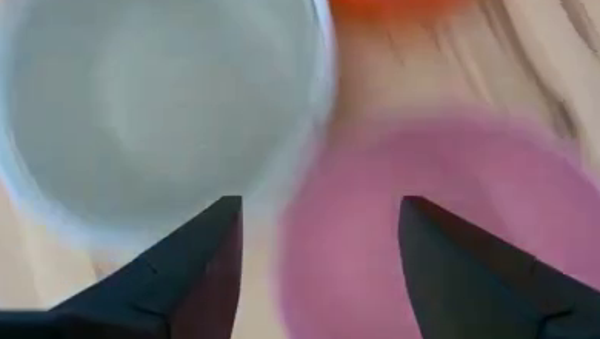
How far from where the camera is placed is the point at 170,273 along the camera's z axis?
0.228 feet

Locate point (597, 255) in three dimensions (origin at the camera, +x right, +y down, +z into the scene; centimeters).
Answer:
(15.6, 4.4, 27.2)

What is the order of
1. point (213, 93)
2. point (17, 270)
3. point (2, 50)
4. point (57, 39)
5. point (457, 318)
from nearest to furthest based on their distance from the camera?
point (457, 318)
point (2, 50)
point (57, 39)
point (213, 93)
point (17, 270)

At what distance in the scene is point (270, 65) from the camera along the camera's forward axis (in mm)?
297

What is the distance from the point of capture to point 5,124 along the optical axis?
0.791ft

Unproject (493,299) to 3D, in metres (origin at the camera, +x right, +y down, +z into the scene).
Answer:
(0.026, 0.018, 0.071)

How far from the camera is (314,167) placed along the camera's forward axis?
29.8cm

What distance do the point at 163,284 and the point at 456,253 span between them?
0.147 feet

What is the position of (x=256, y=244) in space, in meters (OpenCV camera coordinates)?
(-0.027, 0.045, 0.305)

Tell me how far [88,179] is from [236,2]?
13.3cm

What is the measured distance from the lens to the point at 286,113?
0.296 meters

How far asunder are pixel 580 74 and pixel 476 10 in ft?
0.214

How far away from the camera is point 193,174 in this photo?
0.308 metres

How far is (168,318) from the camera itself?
2.31 inches

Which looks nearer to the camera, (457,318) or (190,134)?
(457,318)

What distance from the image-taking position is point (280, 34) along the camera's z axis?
291 mm

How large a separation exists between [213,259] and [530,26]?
0.261m

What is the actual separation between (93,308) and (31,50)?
0.247 m

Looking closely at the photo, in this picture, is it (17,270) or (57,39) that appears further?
(17,270)

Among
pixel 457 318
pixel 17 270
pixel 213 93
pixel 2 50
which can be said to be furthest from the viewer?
pixel 17 270

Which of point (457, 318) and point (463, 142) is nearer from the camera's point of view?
point (457, 318)

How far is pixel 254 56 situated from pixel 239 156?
0.061 meters

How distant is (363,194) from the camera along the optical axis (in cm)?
29.3
